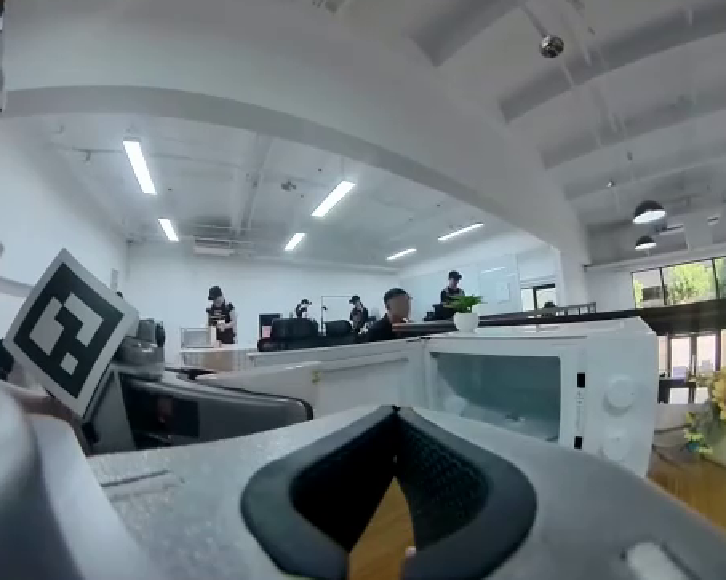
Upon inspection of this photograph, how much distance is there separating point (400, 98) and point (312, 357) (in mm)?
2100

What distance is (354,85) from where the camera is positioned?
56.56 inches

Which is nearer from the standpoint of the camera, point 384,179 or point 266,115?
point 266,115

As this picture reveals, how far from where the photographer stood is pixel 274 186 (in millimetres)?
3994

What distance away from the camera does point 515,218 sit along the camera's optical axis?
2.504 m

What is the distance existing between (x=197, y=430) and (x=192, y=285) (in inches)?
254.72

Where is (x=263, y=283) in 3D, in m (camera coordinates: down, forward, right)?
(-0.158, 5.877, -2.467)

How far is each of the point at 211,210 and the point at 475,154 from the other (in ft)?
15.979

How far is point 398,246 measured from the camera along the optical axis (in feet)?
18.712

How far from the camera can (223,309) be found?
3630mm

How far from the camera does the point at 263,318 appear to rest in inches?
165.91

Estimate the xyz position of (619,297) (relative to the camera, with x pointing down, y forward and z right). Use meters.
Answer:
(0.161, 3.397, 5.341)

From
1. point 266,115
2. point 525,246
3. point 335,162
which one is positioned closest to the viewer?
point 266,115

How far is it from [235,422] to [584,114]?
4401mm

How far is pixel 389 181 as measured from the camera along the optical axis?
3.916m

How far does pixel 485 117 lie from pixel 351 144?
6.916 feet

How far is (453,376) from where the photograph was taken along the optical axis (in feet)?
1.944

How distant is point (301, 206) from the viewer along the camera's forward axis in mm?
4703

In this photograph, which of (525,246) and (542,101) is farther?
(525,246)

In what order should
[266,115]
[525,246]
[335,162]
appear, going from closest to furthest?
[266,115], [335,162], [525,246]

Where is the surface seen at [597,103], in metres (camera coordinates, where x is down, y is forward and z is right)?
(-2.550, 1.794, 2.966)

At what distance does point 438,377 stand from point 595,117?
427.0 cm

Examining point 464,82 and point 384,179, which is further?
point 384,179
